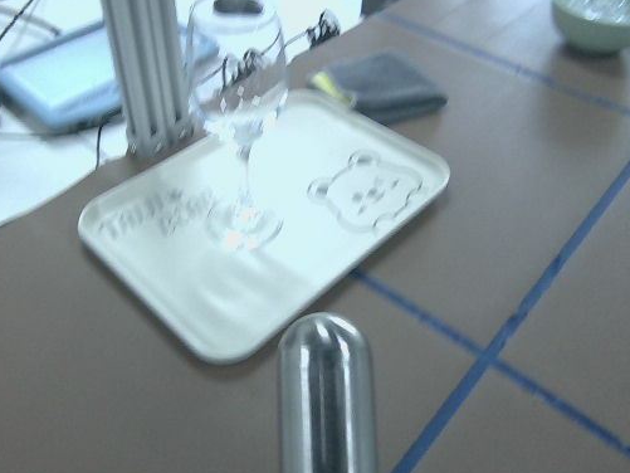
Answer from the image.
Which has more distance from the camera: the surface at (429,23) or the surface at (126,253)?
surface at (429,23)

Which one is deeper in the image, the surface at (306,315) or the surface at (423,9)?
surface at (423,9)

What's the z-distance of the surface at (415,311) from the camera (meters)? No need to be exact. Digits only.
0.48

At what distance from the camera does the surface at (465,210) appear (meters)? No need to be exact. Digits only.
0.57

0.1 m: is the surface at (297,325) farther than that from the camera? Yes or no?
Yes

